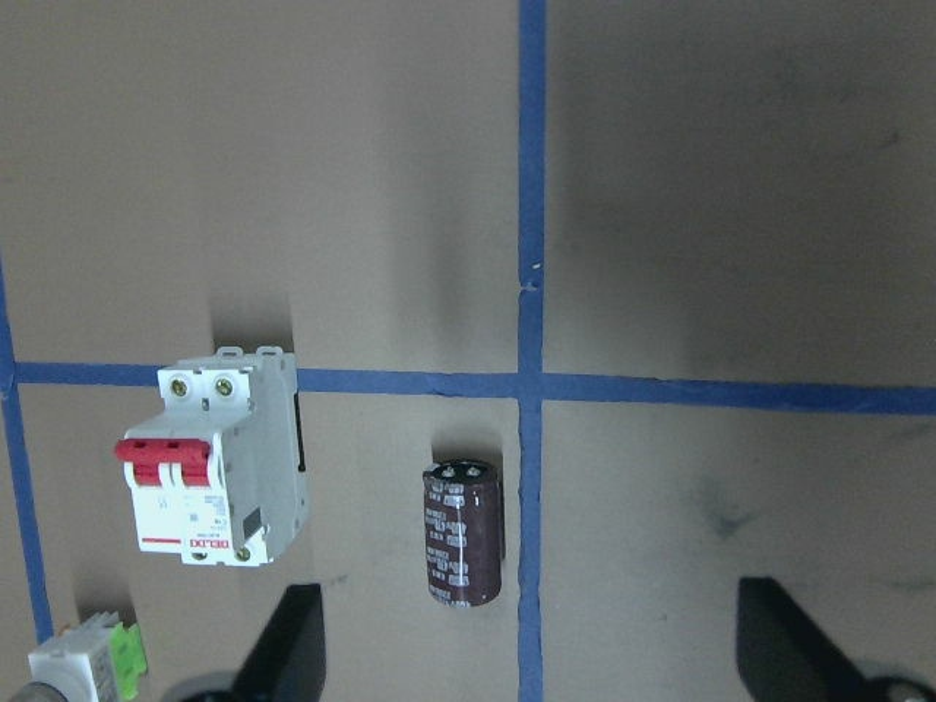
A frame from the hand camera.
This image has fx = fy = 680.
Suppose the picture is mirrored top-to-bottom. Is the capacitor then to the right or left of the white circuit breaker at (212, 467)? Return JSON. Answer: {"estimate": "right"}
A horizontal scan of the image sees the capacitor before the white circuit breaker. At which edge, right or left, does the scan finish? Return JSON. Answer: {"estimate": "left"}
